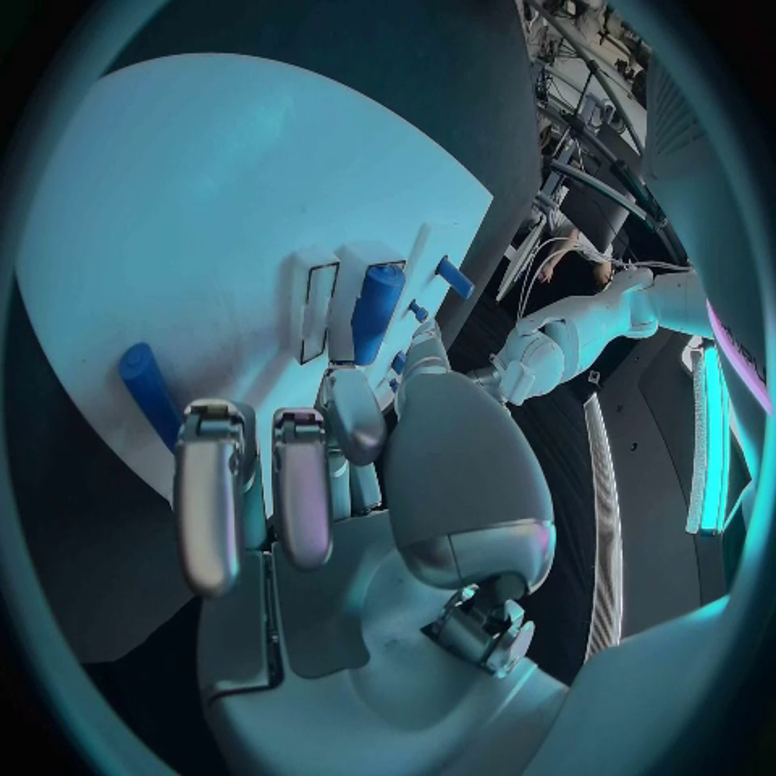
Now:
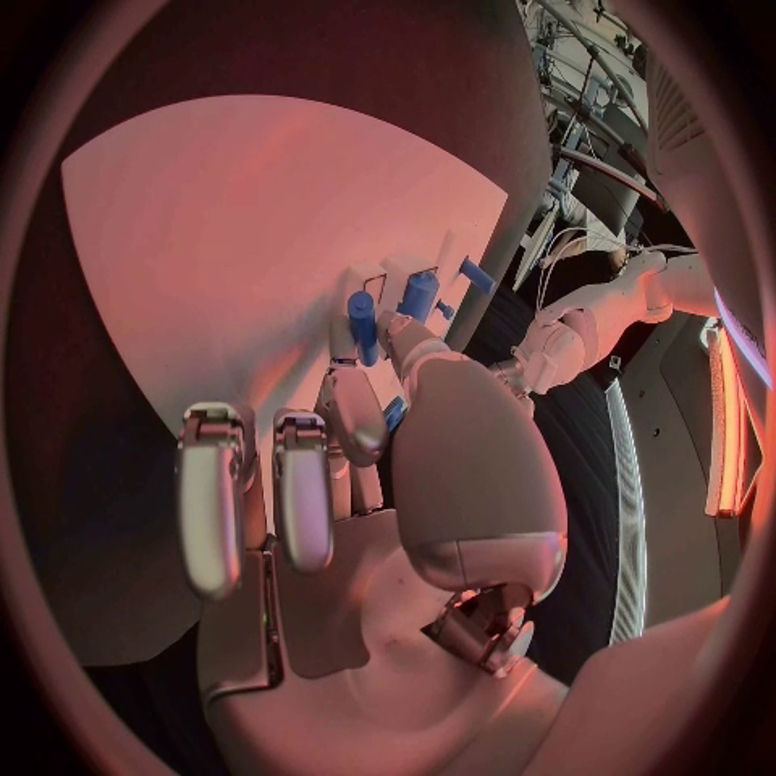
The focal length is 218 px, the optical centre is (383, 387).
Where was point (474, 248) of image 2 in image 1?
[453, 248]
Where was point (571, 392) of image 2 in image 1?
[548, 404]
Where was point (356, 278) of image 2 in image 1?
[301, 265]
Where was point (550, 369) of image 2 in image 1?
[527, 379]
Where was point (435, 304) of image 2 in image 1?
[407, 305]
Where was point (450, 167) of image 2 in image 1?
[427, 151]
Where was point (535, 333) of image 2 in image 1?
[515, 342]
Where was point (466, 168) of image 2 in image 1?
[446, 157]
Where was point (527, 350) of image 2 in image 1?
[506, 358]
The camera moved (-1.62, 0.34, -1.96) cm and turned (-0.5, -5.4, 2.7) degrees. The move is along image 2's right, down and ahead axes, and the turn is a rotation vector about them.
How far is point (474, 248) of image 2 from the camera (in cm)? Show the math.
In image 1: (453, 248)
Lens distortion: too large to triangulate
Depth by eye ≈ 24.5 cm
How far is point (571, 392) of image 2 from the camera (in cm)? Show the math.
In image 1: (548, 404)
Lens distortion: too large to triangulate
Depth by eye ≈ 157.2 cm
